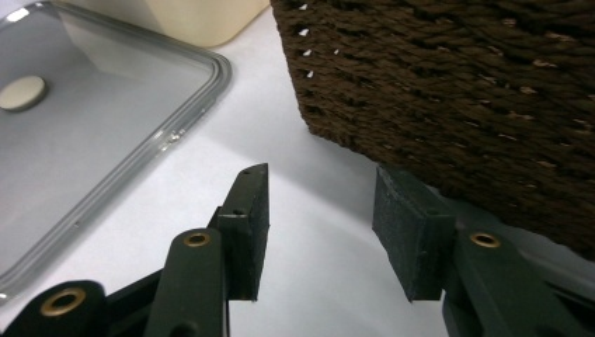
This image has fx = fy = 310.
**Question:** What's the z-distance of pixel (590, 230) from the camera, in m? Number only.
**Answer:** 0.109

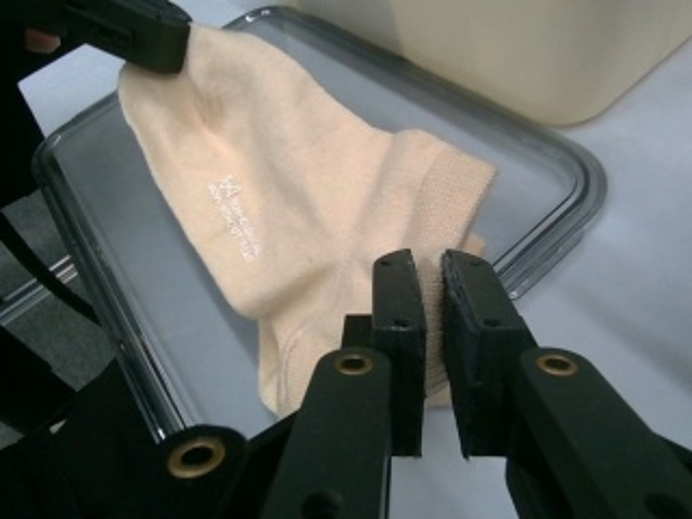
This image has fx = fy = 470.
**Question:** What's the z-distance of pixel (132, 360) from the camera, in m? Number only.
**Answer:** 0.202

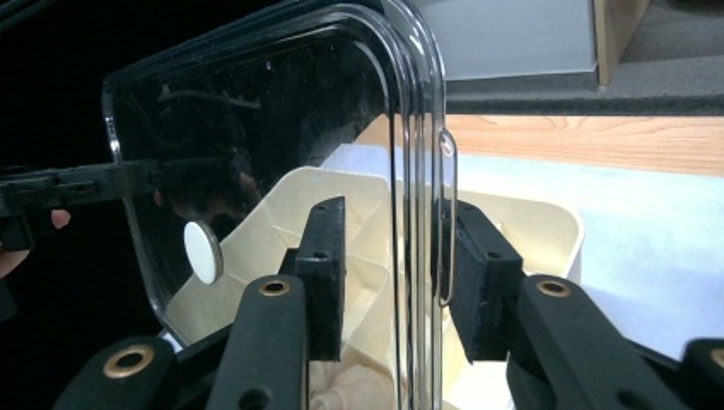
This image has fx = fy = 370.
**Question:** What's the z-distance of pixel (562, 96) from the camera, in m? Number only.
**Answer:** 1.333

